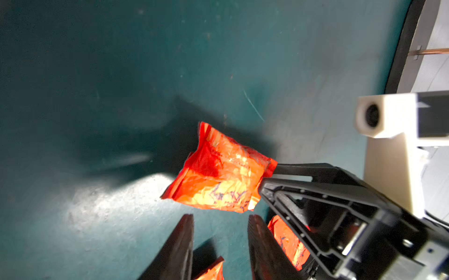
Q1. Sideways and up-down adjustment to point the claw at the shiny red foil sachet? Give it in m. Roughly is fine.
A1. left 0.00 meters and up 0.02 meters

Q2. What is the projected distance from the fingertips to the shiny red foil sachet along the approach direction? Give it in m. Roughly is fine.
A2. 0.02 meters

